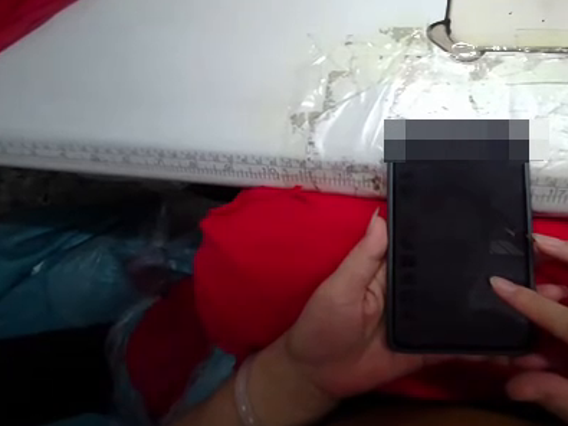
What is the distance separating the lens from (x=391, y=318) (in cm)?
25.7

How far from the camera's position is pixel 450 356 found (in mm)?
268

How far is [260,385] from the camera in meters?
0.290

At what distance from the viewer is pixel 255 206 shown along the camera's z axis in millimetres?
295

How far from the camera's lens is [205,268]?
0.311m

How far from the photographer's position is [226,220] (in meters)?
0.298

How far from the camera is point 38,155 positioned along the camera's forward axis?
14.34 inches

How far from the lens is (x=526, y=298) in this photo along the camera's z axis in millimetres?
218

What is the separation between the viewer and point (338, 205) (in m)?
0.282

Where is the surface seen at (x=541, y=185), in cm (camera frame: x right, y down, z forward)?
(14.9, -1.9, 23.9)

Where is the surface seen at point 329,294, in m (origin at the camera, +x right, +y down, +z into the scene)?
(0.026, 0.055, 0.251)

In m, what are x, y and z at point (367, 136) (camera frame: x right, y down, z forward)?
(0.051, -0.062, 0.267)
